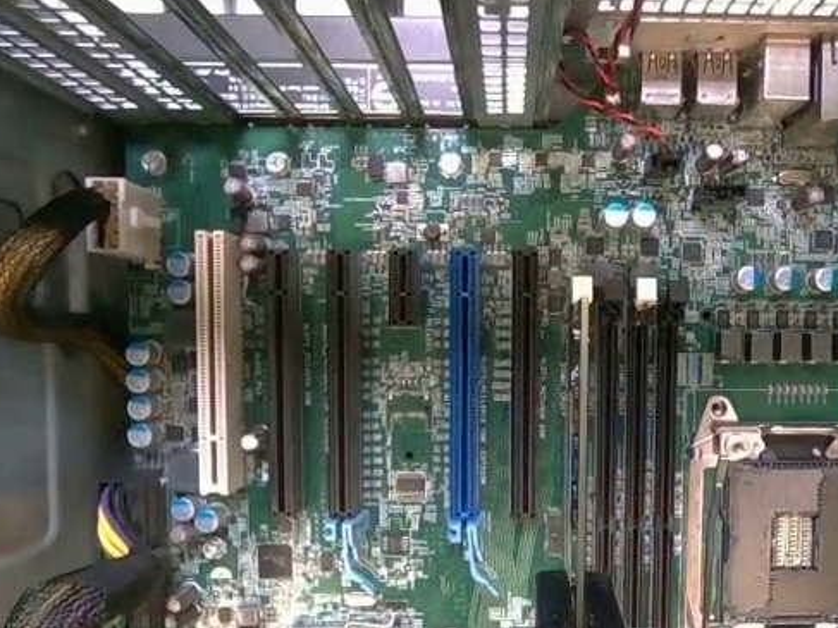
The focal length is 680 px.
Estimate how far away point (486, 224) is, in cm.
23.1
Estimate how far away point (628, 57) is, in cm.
21.5
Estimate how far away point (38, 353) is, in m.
0.20
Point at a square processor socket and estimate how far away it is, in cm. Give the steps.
Position in the image: (795, 513)
Endpoints: (795, 463), (795, 621)
Size in the image = 621 - 463 = 158 px
Actual size ≈ 5.6 cm
Distance from the camera = focal length · actual size / size in the image = 680 · 5.6 / 158 = 24.1 cm
